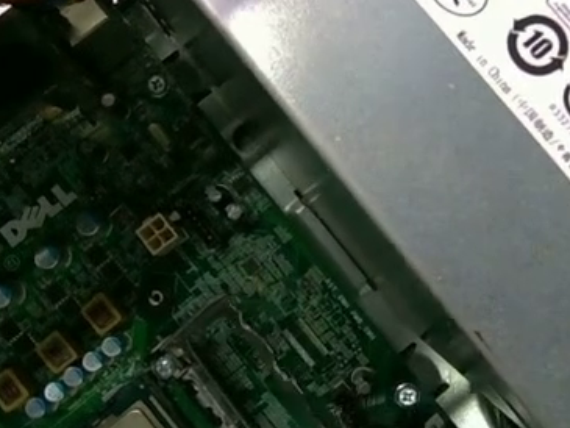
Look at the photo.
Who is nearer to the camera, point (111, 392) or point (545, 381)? point (545, 381)
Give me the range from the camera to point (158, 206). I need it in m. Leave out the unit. 0.212
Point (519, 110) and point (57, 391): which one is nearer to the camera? point (519, 110)
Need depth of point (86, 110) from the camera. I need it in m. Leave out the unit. 0.216
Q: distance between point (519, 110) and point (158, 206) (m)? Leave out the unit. 0.161
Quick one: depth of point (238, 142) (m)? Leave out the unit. 0.216
